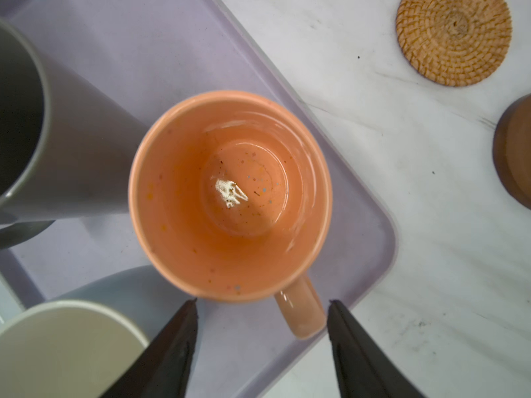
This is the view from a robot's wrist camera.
planar TCP move to the rattan coaster at (454, 35) ... right 0.18 m, then up 0.12 m
Euclidean distance to the peach-orange mug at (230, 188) from fingertips ... 0.10 m
